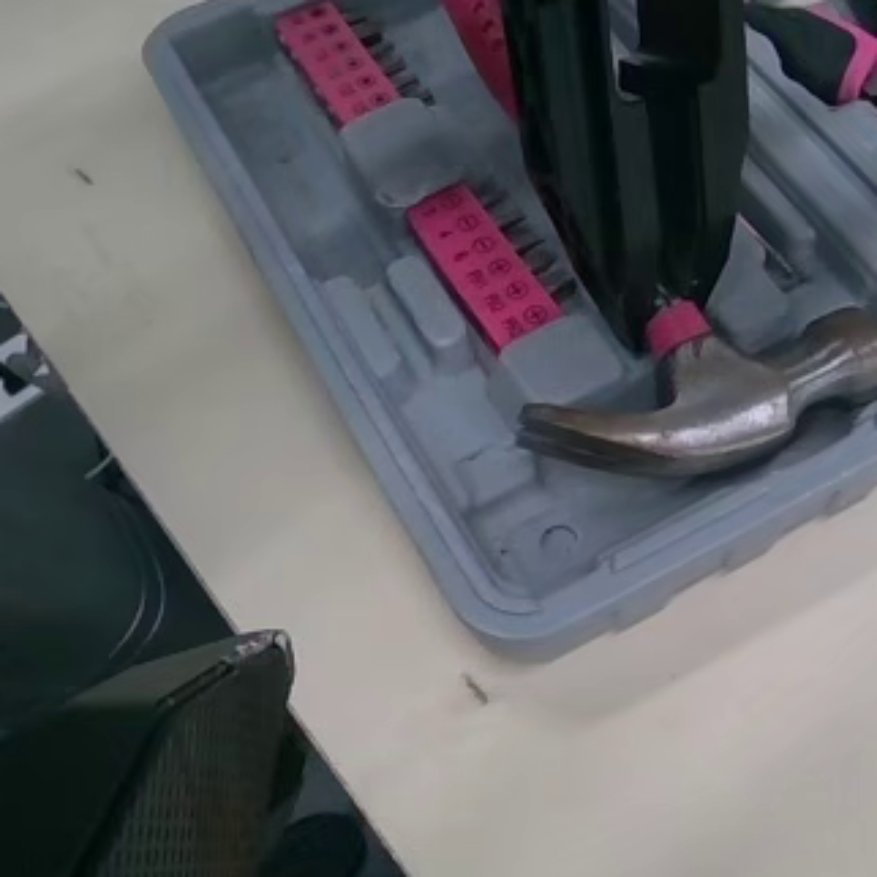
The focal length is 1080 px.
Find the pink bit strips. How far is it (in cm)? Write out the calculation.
Pixel: (491, 254)
Endpoints: (449, 289), (510, 243)
Span in the image = sqrt((510 - 449)^2 + (289 - 243)^2) = 76 px
Physical span ≈ 1.8 cm
Depth = focal length * physical span / span in the image = 1080 * 1.8 / 76 = 25.6 cm
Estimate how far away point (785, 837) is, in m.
0.203
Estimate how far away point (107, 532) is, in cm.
40.6
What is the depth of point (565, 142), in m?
0.191
